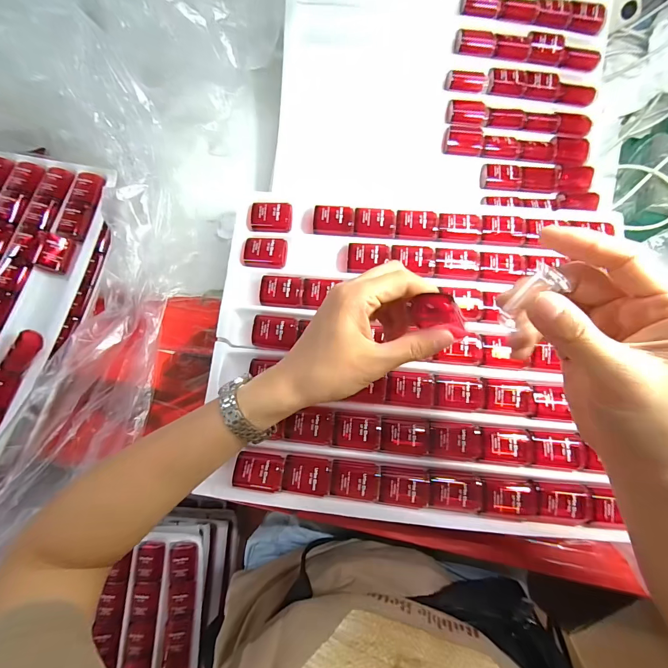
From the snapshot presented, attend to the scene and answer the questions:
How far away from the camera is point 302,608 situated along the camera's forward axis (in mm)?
281

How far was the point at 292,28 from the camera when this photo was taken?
418mm

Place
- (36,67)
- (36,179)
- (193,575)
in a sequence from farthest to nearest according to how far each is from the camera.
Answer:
(193,575), (36,179), (36,67)

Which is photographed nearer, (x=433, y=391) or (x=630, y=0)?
(x=433, y=391)

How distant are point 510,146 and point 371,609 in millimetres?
512

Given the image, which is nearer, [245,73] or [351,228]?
[351,228]

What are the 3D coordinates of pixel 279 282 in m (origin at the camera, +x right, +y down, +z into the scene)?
(-0.054, -0.050, 0.336)

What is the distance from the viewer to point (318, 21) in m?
0.422

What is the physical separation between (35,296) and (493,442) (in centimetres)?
50.4

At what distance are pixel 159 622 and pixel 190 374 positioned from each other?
1.090 feet

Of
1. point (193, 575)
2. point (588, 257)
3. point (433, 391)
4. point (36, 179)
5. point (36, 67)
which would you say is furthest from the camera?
point (193, 575)

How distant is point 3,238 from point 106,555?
15.09 inches

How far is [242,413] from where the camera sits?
8.70 inches

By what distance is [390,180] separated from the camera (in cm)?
44.8

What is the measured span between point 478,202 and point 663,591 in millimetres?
380

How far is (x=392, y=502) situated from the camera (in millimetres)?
291

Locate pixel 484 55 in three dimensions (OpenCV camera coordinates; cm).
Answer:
(18.3, -34.0, 41.6)

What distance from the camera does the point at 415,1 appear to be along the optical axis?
0.426 metres

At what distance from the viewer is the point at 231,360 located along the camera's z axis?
0.339 m

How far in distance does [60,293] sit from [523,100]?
0.604 meters

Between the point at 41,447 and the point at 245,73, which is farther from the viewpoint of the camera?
the point at 245,73

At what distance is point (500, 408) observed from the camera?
12.00 inches

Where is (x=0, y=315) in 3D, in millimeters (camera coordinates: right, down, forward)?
(-365, -20, 374)
